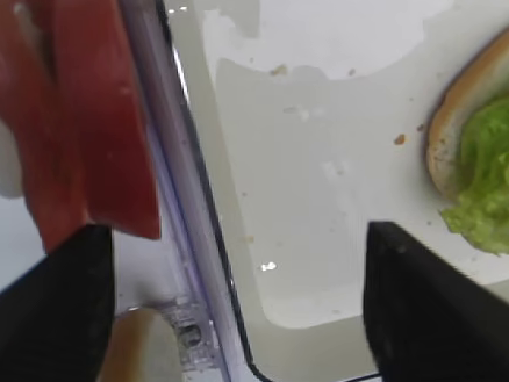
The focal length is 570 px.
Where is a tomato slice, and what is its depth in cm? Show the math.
Pixel: (99, 91)
Endpoints: (63, 101), (136, 86)
Size in the image = sqrt((136 - 63)^2 + (101 - 86)^2) = 75 px
Actual size ≈ 1.7 cm
Depth = focal length * actual size / size in the image = 570 * 1.7 / 75 = 12.9 cm
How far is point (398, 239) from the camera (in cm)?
10.7
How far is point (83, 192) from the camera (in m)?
0.14
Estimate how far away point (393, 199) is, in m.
0.23
